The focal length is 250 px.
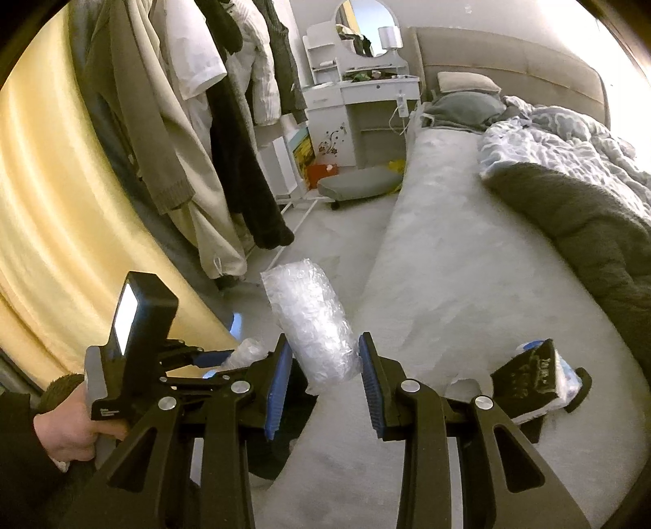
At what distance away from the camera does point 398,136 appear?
4.905 feet

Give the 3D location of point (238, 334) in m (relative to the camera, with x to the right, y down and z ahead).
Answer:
(-0.319, 0.220, 0.858)

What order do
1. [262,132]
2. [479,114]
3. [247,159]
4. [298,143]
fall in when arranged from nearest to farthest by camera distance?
[247,159] < [479,114] < [262,132] < [298,143]

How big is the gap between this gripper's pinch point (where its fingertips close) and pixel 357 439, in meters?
0.120

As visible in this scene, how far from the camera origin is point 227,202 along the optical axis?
2.035ft

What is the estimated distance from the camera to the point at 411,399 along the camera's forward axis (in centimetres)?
6.9

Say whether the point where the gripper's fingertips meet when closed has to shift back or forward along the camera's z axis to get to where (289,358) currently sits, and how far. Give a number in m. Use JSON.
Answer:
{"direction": "back", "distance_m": 0.027}

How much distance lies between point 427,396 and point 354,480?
0.499 feet

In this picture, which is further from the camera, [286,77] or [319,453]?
[286,77]

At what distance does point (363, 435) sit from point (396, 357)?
84 millimetres

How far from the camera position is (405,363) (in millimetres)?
223

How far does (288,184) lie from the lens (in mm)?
1403

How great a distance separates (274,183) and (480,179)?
1.179 m

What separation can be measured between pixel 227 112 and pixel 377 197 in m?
1.026

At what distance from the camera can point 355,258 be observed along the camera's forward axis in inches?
40.12

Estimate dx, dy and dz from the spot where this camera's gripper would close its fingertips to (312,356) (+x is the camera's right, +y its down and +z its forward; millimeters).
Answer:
(-7, -1, -27)

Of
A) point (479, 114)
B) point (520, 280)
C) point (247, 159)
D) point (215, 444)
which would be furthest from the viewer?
point (479, 114)

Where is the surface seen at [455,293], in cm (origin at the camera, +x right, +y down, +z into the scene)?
(15.3, 2.3, 26.7)

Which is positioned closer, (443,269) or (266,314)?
(443,269)

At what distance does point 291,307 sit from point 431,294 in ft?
0.718

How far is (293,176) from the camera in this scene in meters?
1.414

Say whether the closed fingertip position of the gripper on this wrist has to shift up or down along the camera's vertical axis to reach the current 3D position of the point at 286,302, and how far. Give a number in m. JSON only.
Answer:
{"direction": "up", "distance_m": 0.024}

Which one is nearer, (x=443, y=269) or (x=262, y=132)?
(x=443, y=269)

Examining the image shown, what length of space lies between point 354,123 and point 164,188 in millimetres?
1455

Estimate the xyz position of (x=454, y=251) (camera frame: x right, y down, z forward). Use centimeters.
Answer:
(18.1, -3.2, 31.9)

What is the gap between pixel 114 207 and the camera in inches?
17.25

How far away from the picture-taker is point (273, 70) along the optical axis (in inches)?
28.00
